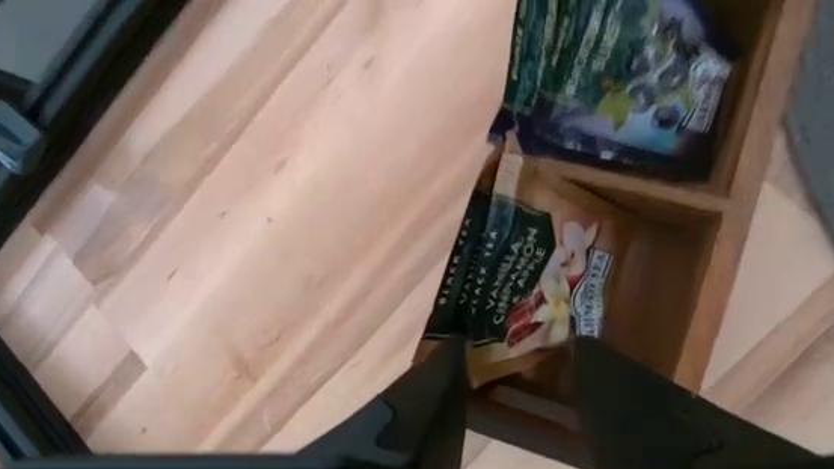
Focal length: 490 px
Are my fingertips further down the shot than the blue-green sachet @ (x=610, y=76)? Yes.
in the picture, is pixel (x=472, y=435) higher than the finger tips No.
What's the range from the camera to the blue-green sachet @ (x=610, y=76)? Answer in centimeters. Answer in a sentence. The camera's distance to the blue-green sachet @ (x=610, y=76) comes out to 15.4cm.
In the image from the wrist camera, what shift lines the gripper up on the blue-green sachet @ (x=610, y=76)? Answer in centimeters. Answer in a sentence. The planar move that aligns the end effector with the blue-green sachet @ (x=610, y=76) is 3.2cm right and 6.2cm up.
